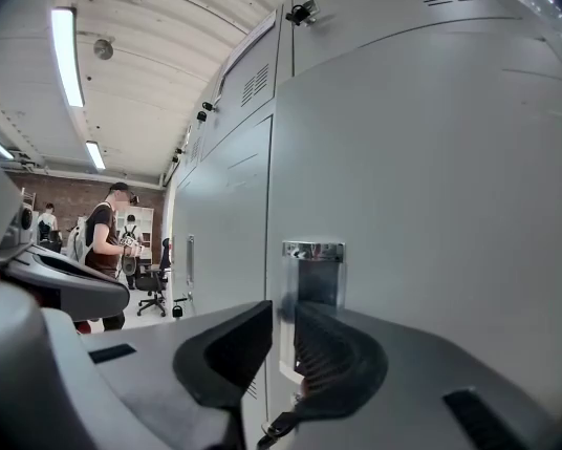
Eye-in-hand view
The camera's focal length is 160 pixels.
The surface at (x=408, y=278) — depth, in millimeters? 69 mm
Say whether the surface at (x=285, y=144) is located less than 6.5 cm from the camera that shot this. No
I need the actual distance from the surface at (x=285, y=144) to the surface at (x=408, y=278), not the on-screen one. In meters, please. 0.145 m
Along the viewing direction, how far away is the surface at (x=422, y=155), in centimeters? 6.6 cm
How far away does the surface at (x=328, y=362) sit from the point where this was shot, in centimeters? 6.2 cm
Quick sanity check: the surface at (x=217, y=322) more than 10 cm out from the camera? No
